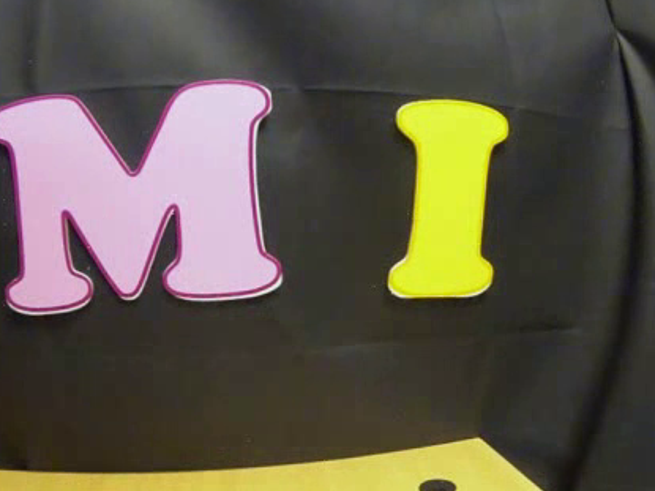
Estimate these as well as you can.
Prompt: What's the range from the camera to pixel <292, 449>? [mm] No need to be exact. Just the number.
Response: 717

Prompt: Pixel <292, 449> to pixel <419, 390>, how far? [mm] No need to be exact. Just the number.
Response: 219

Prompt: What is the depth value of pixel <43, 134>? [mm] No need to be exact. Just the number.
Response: 540

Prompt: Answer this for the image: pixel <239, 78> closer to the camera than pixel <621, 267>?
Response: yes

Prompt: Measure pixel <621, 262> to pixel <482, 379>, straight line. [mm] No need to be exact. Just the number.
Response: 352

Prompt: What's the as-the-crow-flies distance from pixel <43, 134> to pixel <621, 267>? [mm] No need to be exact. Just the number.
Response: 932

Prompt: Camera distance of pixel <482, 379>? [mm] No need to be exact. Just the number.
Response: 769

